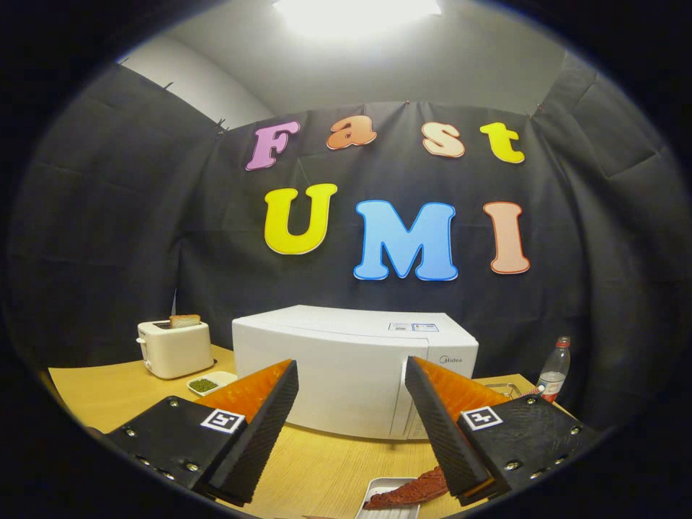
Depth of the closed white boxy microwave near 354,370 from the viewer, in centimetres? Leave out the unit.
29.0
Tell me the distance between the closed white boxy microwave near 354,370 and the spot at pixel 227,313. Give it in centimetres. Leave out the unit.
74.3
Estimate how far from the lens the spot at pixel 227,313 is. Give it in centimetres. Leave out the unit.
84.4
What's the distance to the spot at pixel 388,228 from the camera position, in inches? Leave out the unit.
30.3
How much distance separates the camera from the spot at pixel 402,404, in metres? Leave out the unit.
0.265
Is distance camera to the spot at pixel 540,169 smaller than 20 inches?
No.
